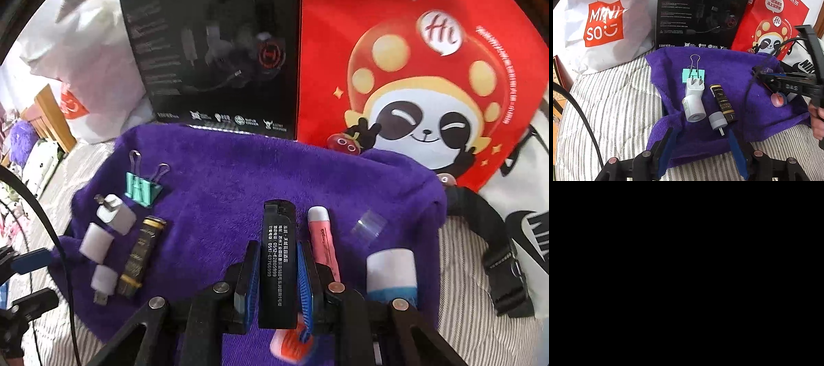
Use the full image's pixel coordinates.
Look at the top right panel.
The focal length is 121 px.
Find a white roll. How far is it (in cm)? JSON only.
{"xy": [693, 109], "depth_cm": 16.1}
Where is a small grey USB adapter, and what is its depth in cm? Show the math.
Location: (718, 121)
Edge pixels: (713, 113), (724, 134)
Size in pixels = sqrt((724 - 713)^2 + (134 - 113)^2) = 24 px
Actual size ≈ 3.4 cm
Depth = focal length * actual size / size in pixels = 121 * 3.4 / 24 = 17.1 cm
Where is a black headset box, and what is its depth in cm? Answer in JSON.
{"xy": [702, 10], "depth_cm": 21.6}
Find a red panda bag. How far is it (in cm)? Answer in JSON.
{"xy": [771, 22], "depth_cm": 24.2}
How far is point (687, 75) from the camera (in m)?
0.22
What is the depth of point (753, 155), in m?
0.07
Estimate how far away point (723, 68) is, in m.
0.27
